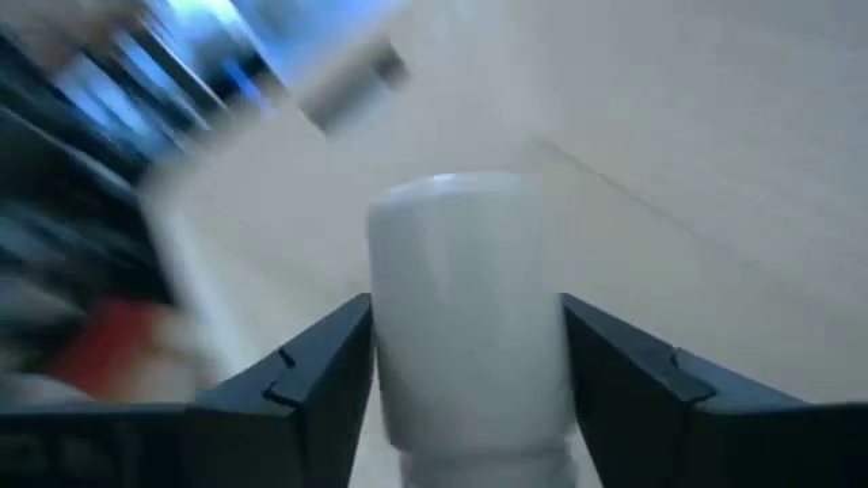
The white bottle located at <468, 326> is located 2.6 centimetres from the end effector's fingertips.
